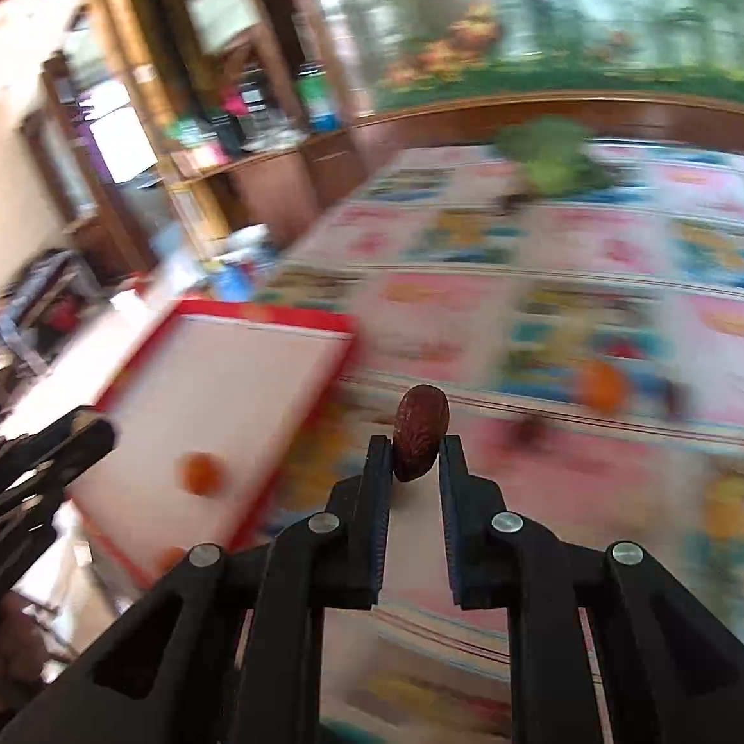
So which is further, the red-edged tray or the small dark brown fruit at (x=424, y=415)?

The red-edged tray, I'd say.

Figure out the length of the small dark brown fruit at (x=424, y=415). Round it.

It measures roughly 0.03 m.

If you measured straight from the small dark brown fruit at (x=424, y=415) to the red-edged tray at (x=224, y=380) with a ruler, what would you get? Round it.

roughly 0.28 m

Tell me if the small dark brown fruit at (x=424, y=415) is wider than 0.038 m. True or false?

False

